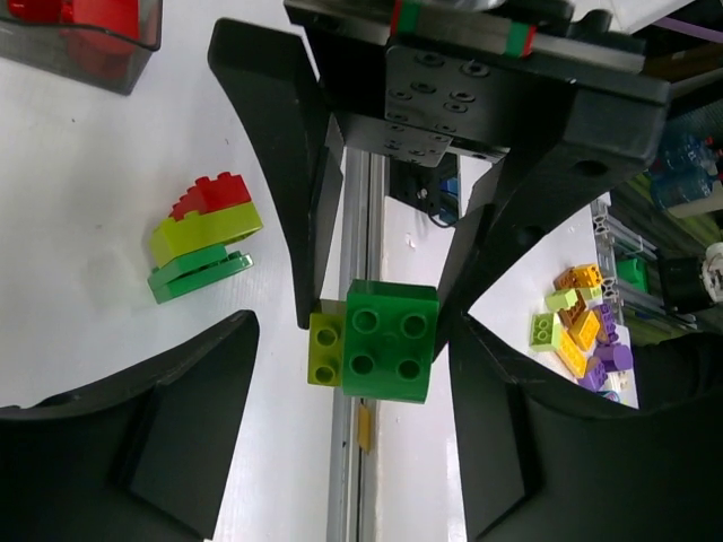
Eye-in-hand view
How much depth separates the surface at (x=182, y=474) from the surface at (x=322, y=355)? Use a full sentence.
Taking the surface at (x=182, y=474) as the reference, the surface at (x=322, y=355) is farther away by 8.3 centimeters.
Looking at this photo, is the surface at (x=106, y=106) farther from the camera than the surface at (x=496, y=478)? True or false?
true
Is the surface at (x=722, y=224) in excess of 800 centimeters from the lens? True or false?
false
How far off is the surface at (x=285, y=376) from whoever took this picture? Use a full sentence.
From the lens, the surface at (x=285, y=376) is about 35.0 centimeters away.
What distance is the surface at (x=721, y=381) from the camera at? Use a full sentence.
The photo places the surface at (x=721, y=381) at a depth of 77.0 centimeters.
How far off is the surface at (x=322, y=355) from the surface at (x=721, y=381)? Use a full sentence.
Between the surface at (x=721, y=381) and the surface at (x=322, y=355), the distance is 89.1 centimeters.
